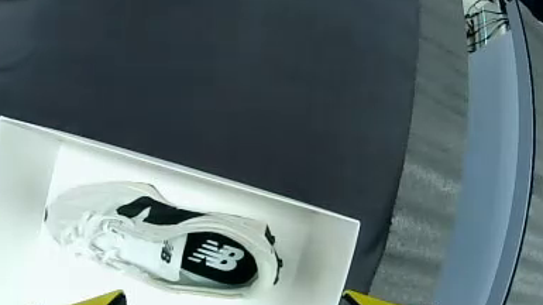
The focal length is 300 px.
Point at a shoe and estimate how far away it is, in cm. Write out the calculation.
Position in the image: (120, 225)
Opposite edges: (149, 281), (174, 206)
Size in the image = sqrt((174 - 149)^2 + (281 - 206)^2) = 79 px
Actual size ≈ 8.3 cm
Distance from the camera = focal length * actual size / size in the image = 300 * 8.3 / 79 = 31.5 cm
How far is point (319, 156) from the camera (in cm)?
38.3
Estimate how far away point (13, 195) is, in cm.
29.5
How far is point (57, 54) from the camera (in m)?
0.385
